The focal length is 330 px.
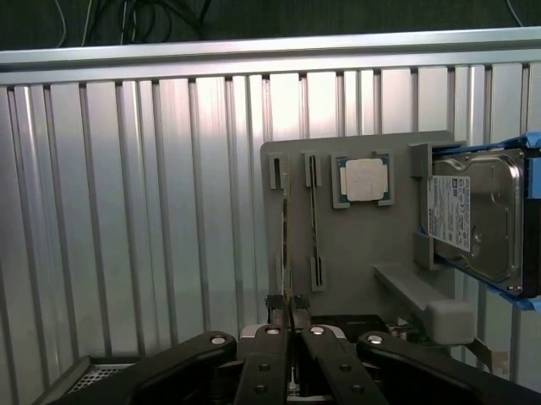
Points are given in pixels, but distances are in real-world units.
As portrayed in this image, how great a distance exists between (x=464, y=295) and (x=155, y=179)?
37.2 centimetres

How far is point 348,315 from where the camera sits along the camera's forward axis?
0.35 meters

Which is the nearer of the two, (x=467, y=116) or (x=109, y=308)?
(x=467, y=116)

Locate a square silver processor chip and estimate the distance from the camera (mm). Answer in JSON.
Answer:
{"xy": [365, 179], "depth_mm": 341}

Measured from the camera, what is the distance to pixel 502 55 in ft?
1.15

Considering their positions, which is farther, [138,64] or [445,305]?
[138,64]

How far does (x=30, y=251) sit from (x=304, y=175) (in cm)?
32.2

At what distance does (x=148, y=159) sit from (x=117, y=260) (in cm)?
12.0

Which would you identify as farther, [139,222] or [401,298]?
[139,222]

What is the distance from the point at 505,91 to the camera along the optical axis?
0.35 metres

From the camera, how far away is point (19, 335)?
1.260 feet

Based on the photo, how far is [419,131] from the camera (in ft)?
1.17

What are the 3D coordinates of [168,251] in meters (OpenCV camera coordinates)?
(-0.113, 0.050, 0.373)

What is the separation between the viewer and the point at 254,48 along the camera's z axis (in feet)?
1.15

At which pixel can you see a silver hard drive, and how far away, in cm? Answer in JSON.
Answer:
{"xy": [478, 219], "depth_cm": 25.2}

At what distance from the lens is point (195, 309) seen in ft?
1.24

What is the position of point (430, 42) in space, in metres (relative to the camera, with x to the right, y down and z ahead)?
(0.170, -0.174, 0.348)

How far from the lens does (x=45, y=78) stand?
355 millimetres

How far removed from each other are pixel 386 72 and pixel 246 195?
199mm
